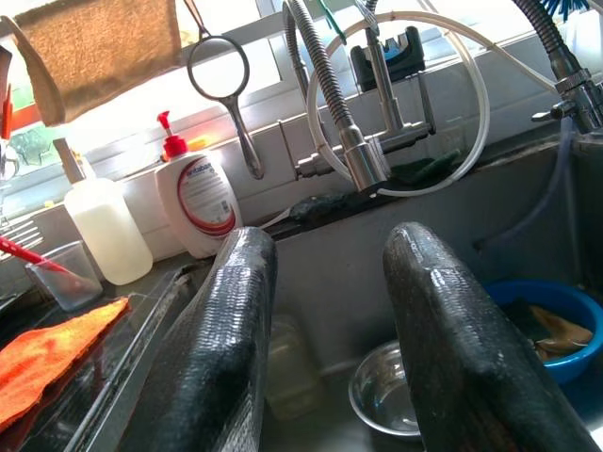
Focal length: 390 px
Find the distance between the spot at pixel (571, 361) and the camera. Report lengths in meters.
0.374
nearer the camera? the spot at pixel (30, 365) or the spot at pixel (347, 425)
spot at pixel (30, 365)
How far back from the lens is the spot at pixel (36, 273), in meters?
0.468
